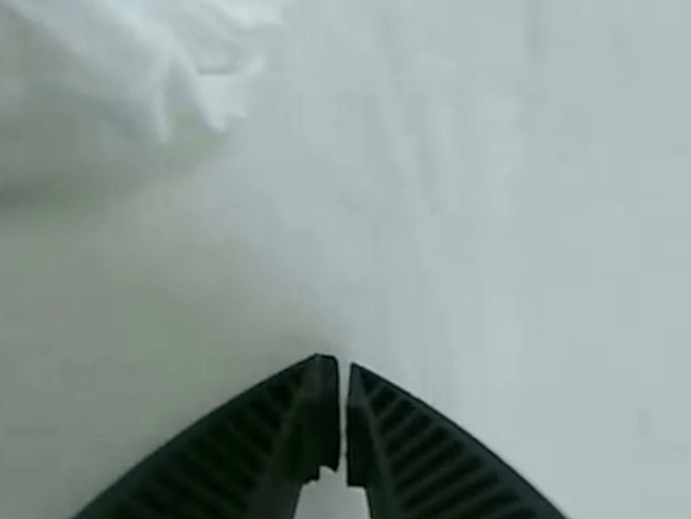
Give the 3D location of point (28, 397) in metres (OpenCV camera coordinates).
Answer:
(-0.050, 0.022, 0.125)

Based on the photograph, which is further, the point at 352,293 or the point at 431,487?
the point at 352,293

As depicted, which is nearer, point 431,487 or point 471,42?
point 431,487

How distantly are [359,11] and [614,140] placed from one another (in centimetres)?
4.7

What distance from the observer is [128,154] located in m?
0.122

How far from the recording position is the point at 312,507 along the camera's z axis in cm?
12.9

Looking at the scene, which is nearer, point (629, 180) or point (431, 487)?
point (431, 487)

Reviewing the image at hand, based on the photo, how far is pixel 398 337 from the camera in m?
0.127

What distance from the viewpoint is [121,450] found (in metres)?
0.126

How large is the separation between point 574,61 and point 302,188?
4.9 centimetres

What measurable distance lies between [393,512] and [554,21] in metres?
0.081

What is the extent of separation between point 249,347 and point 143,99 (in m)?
0.042

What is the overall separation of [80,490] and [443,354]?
0.206ft

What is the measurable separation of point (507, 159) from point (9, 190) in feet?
0.257

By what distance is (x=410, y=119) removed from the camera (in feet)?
0.412

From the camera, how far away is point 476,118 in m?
0.126

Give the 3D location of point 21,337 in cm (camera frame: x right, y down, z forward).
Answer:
(-5.1, 1.2, 12.4)

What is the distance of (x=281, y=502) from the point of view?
107 mm

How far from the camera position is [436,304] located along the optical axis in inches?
5.02

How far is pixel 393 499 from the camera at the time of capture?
0.096 m

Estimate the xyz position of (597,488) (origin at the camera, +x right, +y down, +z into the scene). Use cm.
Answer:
(4.3, 3.9, 13.1)
